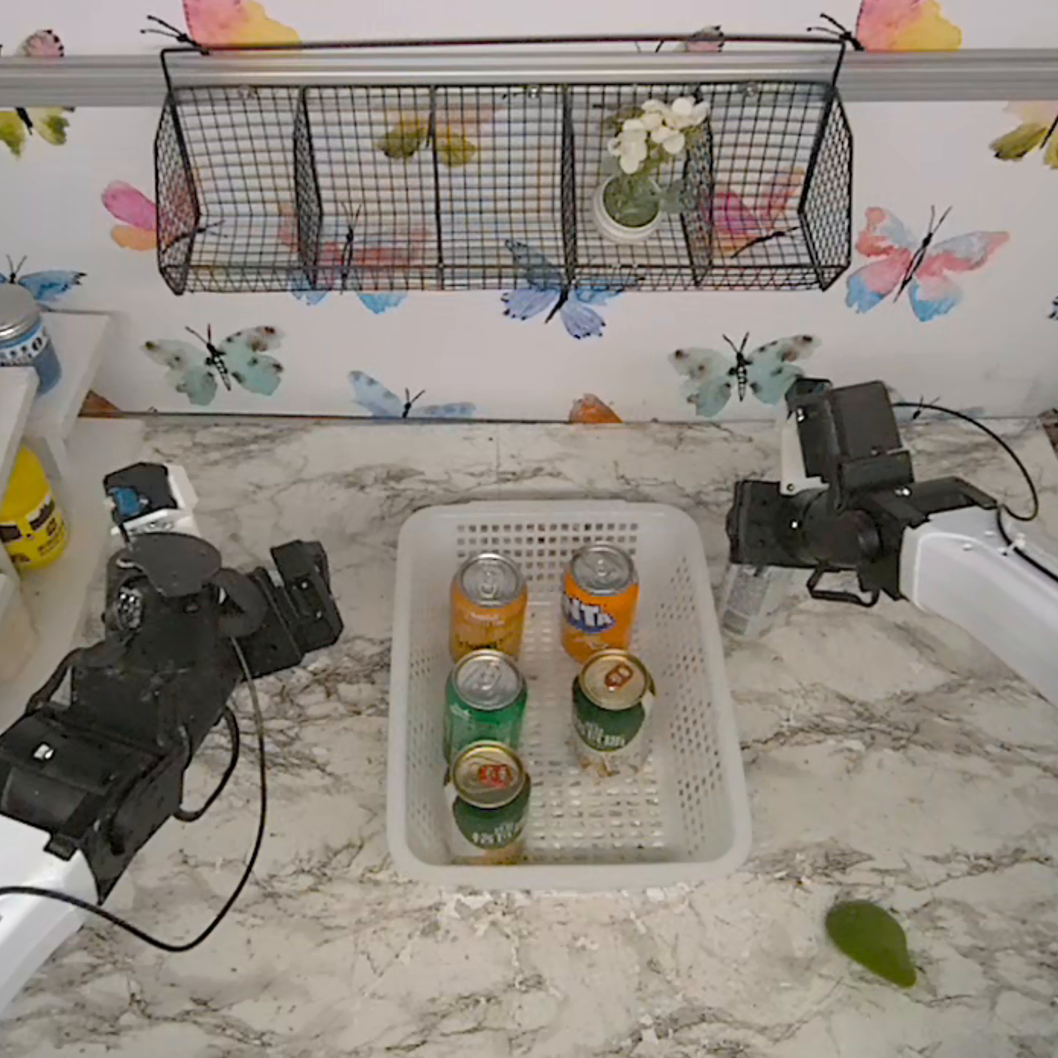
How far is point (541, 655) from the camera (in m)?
1.050
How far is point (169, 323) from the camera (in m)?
1.178
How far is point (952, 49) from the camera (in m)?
0.960
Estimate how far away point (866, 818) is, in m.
0.945
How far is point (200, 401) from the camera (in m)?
1.252
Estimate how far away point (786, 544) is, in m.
0.869
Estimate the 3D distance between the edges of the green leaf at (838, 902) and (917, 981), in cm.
7.6
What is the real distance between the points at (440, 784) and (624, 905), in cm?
18.6
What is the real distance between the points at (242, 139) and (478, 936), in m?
0.683
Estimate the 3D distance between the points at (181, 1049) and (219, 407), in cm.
66.6
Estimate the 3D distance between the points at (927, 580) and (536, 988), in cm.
42.7
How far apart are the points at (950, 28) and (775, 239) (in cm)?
23.4
